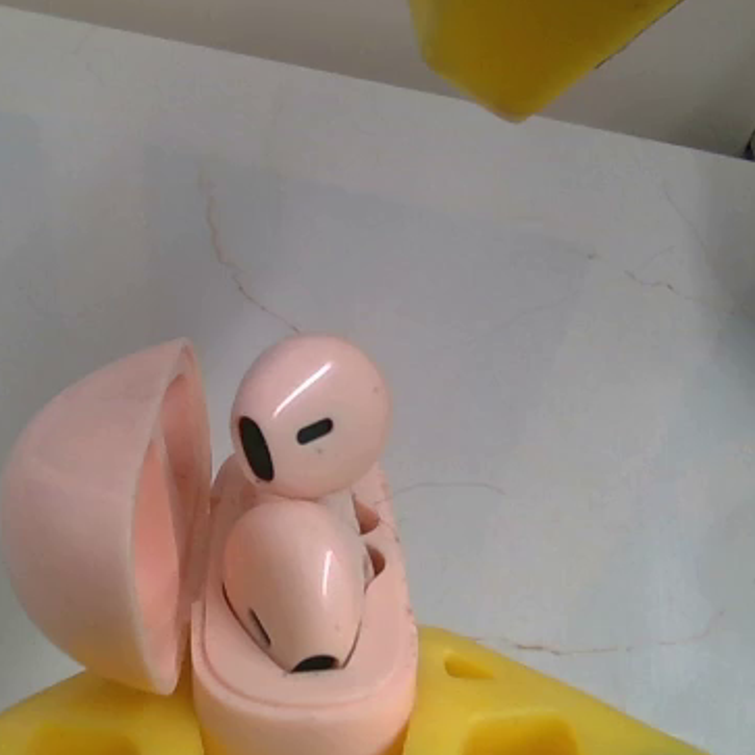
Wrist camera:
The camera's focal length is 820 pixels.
Longest visible extent of the lid?
Options: 30 millimeters | 61 millimeters | 15 millimeters | 125 millimeters
Answer: 30 millimeters
Give me the width of the seated pink earbud at (x=296, y=577), please. Measure in millimetres.
Answer: 12 millimeters
